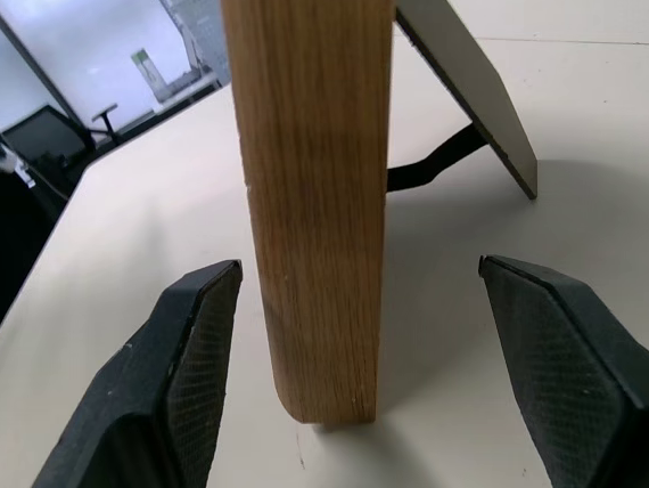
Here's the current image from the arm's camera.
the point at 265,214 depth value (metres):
0.089
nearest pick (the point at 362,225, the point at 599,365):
point at 599,365
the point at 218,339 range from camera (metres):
0.082
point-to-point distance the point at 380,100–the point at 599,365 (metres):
0.052
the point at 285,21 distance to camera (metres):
0.080
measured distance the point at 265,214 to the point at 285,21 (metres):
0.036
